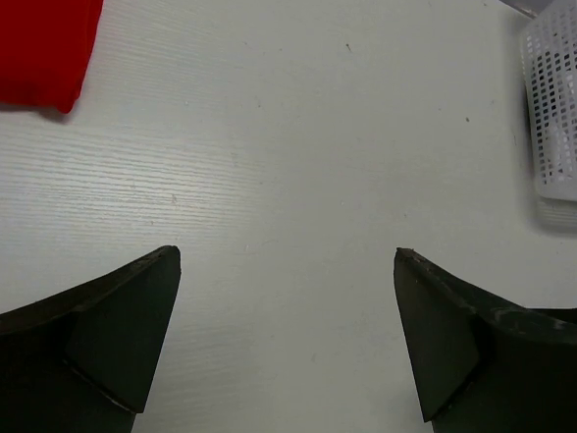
Operator: Tell me the sideways distance I'd have to cover to line up with the cloth near <45, 15>.
Robot: Left 0.165 m
Operator: What's the approach-axis offset to the cloth near <45, 15> from the fingertips?
Robot: 0.181 m
